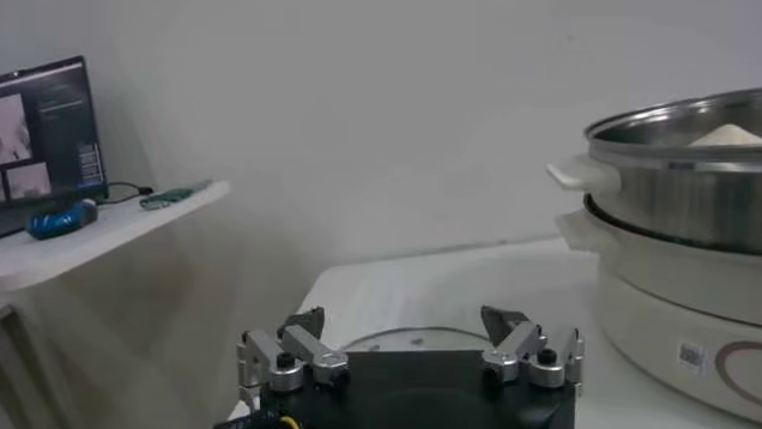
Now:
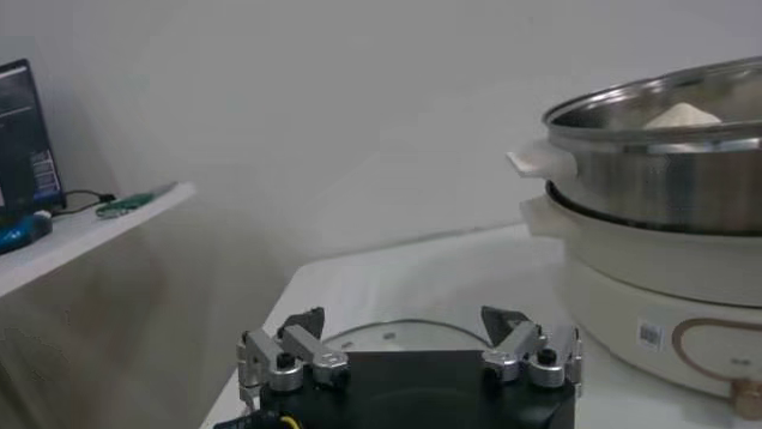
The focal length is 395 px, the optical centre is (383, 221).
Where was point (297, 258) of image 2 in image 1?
[323, 260]
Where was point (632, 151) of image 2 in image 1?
[677, 168]
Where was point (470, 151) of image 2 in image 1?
[502, 164]
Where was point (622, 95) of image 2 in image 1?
[667, 113]
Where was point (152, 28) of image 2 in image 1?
[200, 31]
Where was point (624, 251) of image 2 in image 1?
[666, 268]
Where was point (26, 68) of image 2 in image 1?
[82, 65]
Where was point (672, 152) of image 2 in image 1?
[720, 171]
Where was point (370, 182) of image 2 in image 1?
[400, 190]
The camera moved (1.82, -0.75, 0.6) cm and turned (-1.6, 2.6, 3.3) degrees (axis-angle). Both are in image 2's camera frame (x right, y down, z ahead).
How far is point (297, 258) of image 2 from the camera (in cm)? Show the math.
In image 1: (323, 260)
Lens distortion: small
With the camera's turn undone = (323, 260) rotated by (1.6, -2.6, -3.3) degrees = (307, 253)
Disparity in x = 307 - 297 = 10 px
Pixels from centre = 307 - 383 = -76 px
Depth = (focal length · move right - pixels from centre · move ahead) / disparity = (395 · 1.82 - (-76) · 0.6) / 10 = (718.9 - (-45.6)) / 10 = 764.5 / 10 = 76.5 cm
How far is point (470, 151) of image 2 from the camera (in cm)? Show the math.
In image 1: (502, 164)
Lens distortion: small
With the camera's turn undone = (502, 164) rotated by (1.6, -2.6, -3.3) degrees = (479, 147)
Disparity in x = 479 - 470 = 9 px, too small to triangulate
Depth by eye ≈ 67.1 cm
